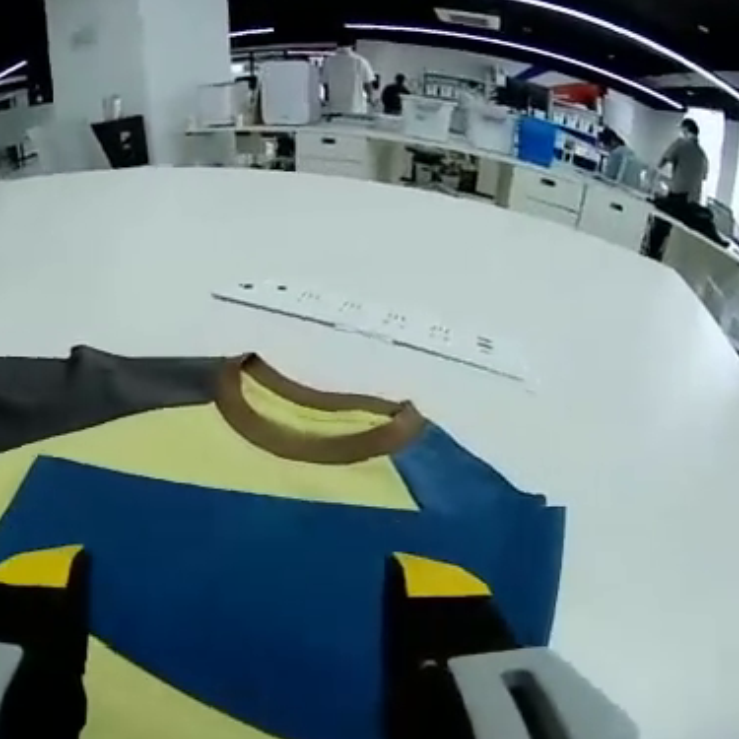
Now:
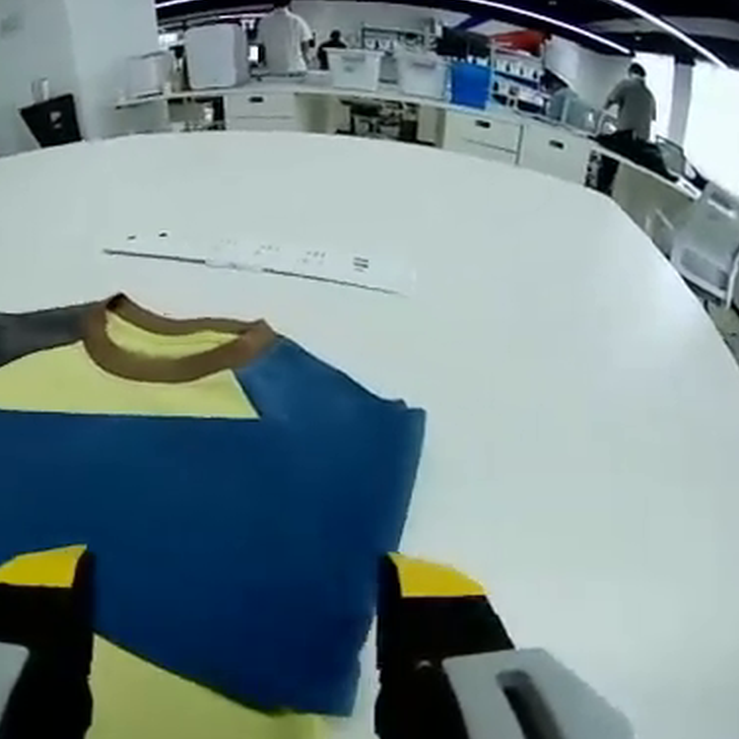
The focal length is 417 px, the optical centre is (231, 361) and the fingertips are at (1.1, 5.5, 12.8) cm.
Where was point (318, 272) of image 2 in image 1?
[444, 350]
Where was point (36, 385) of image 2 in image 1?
[163, 448]
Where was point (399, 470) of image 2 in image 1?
[543, 569]
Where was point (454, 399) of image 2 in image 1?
[578, 493]
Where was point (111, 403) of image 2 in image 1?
[255, 479]
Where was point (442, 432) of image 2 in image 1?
[571, 527]
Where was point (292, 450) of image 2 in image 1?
[445, 544]
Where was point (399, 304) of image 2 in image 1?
[523, 391]
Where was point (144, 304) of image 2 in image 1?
[280, 369]
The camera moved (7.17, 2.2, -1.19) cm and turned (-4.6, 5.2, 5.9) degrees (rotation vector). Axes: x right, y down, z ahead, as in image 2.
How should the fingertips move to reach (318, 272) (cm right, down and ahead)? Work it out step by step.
Match in image 1: (444, 350)
Lens distortion: too large to triangulate
Estimated depth ≈ 33.2 cm
Right of the camera ≈ 7.2 cm
Down from the camera ≈ -7.3 cm
Offset = (right, down, depth) - fingertips = (7.2, -7.3, 33.2) - (1.1, 5.5, 12.8) = (6.1, -12.8, 20.4) cm
Would closing now pinch that exact spot? no
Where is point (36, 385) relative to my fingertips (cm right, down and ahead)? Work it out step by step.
Match in image 1: (163, 448)
Lens distortion: too large to triangulate
Estimated depth ≈ 25.4 cm
Right of the camera ≈ -12.9 cm
Down from the camera ≈ 1.6 cm
Offset = (right, down, depth) - fingertips = (-12.9, 1.6, 25.4) - (1.1, 5.5, 12.8) = (-14.0, -3.9, 12.6) cm
Would closing now pinch that exact spot? no
